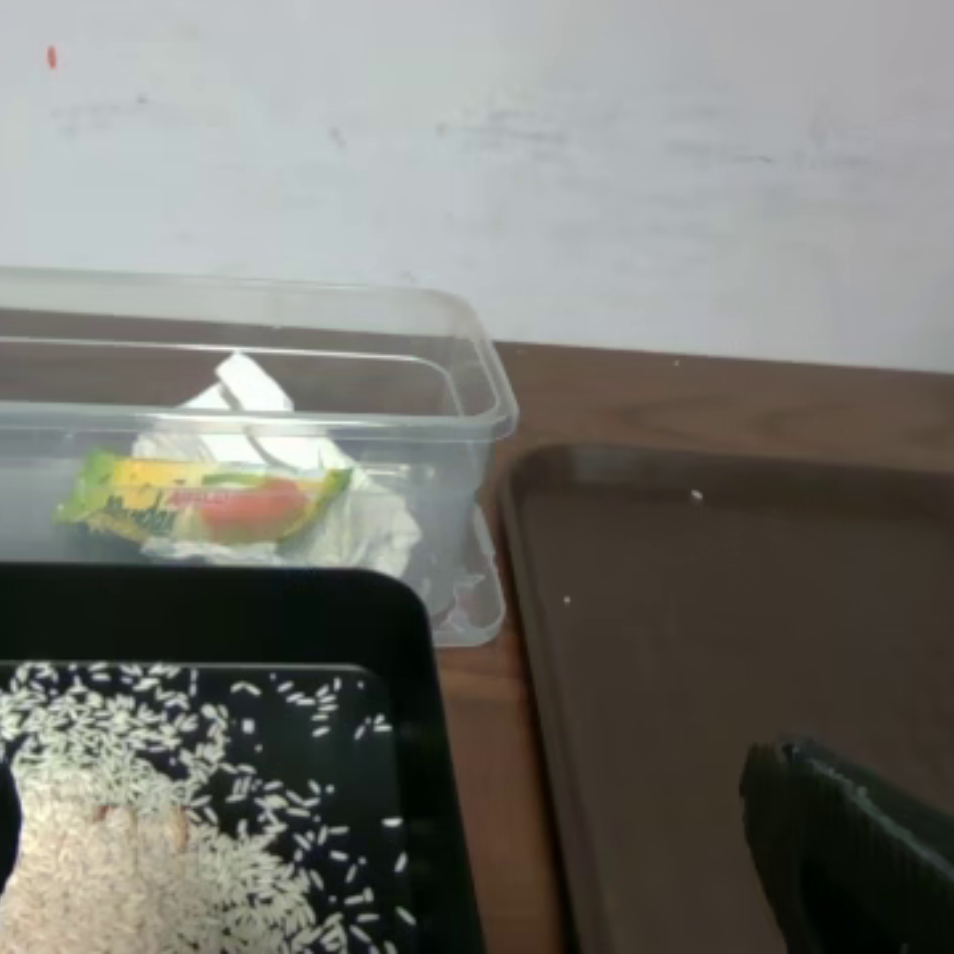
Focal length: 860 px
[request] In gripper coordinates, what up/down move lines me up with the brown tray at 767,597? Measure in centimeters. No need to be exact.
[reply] down 15 centimeters
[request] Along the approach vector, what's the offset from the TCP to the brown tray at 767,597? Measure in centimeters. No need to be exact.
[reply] approx. 26 centimeters
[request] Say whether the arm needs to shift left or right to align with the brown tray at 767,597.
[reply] right
